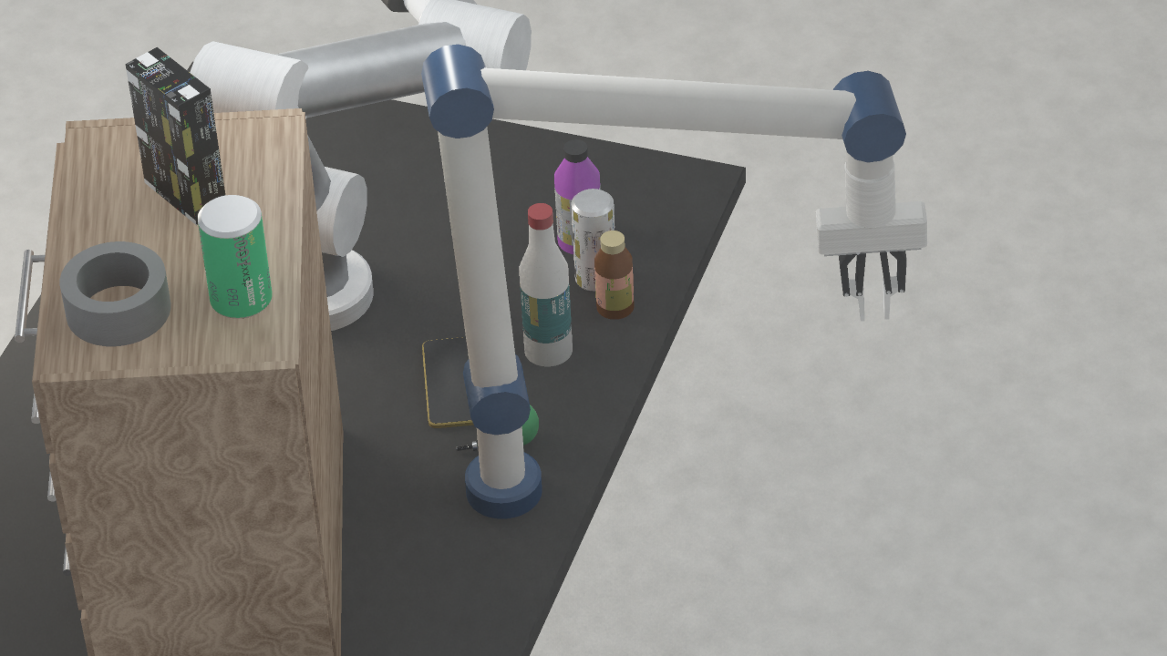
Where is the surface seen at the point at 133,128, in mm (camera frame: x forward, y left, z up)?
(3890, 502, 223)

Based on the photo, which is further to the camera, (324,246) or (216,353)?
(324,246)

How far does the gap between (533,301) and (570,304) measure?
2.40 inches

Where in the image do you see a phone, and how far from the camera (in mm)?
[446,383], 4292 mm

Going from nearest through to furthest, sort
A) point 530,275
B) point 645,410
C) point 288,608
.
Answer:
point 288,608 < point 530,275 < point 645,410

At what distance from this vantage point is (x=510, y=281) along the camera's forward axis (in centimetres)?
443.3

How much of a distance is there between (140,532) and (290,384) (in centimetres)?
27.8

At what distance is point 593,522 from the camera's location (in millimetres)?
5180

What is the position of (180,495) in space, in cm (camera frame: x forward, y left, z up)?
(372.1, 43.0, -17.9)

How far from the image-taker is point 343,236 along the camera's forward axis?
14.088 feet

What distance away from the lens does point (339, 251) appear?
4293mm

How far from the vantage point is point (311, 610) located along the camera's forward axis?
12.651 feet

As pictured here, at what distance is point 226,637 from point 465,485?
1.312 feet

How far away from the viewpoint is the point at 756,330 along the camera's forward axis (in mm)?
5467

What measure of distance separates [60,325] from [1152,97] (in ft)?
8.787

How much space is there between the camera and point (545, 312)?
425.4 cm

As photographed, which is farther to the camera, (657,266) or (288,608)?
(657,266)

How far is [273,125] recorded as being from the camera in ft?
12.744
